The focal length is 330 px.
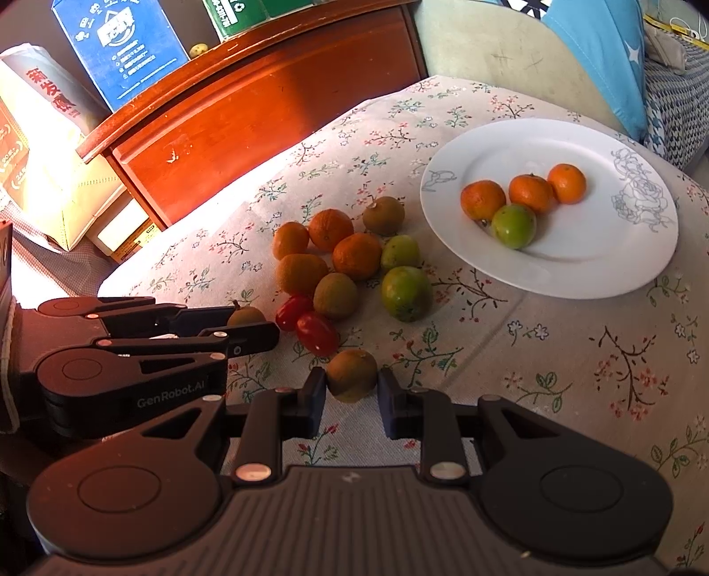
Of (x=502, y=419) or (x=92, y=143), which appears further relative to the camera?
(x=92, y=143)

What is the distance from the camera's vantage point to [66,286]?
1.302ft

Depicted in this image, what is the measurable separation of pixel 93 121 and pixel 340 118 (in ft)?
1.228

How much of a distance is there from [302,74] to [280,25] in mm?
78

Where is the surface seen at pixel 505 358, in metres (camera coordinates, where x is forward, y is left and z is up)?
(0.156, -0.081, -0.032)

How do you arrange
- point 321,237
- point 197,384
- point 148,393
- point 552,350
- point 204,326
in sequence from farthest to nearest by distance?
point 321,237
point 204,326
point 552,350
point 197,384
point 148,393

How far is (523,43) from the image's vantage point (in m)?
0.244

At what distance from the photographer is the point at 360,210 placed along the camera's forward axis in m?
0.270

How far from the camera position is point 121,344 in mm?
126

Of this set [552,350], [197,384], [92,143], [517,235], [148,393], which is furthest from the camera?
[92,143]

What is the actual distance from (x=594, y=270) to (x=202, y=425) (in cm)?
20.4

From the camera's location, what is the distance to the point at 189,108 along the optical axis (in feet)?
1.027

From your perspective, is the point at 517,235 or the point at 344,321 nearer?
the point at 517,235

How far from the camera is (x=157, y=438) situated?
0.198ft

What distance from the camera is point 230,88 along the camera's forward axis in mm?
321

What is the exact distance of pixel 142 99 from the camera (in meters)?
0.265

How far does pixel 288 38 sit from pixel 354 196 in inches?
9.33

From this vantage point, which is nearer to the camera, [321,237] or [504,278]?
[504,278]

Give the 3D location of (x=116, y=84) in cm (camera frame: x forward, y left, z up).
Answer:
(29.9, 32.5, 29.7)

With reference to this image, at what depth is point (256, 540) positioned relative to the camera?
1.53 inches

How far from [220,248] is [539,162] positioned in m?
0.305

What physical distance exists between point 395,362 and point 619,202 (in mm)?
203

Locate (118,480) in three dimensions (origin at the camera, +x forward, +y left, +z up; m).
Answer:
(0.044, 0.044, -0.035)
